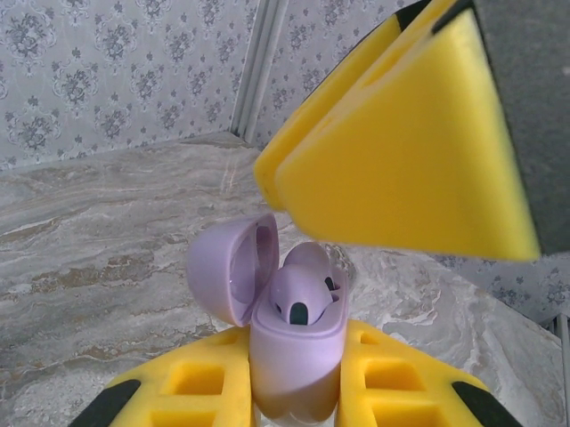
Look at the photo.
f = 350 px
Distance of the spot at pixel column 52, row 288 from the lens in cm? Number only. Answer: 33.9
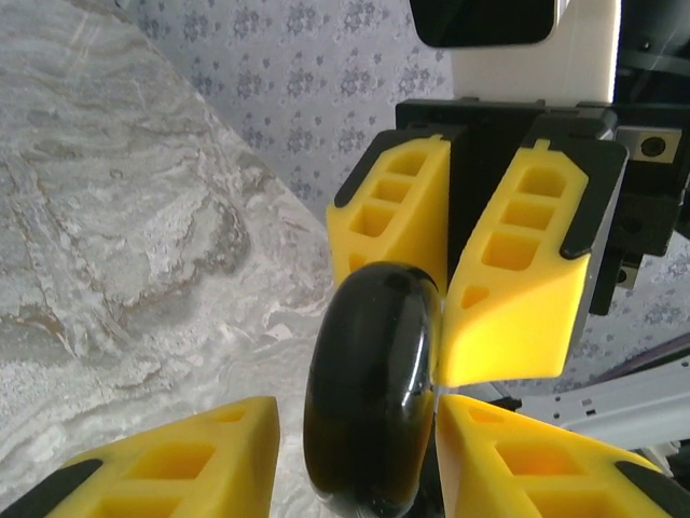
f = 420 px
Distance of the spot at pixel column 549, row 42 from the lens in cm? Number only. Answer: 13.0
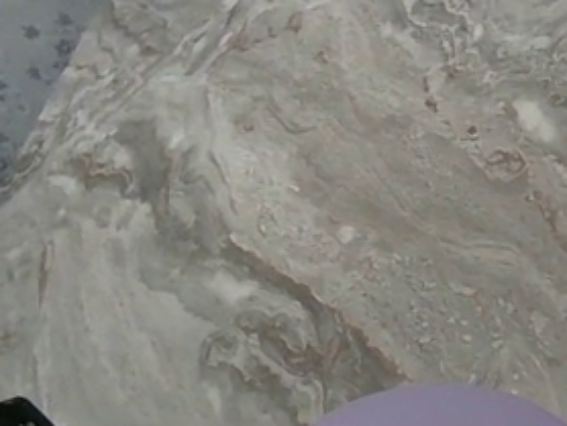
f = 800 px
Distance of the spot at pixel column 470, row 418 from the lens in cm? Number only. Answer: 10.1
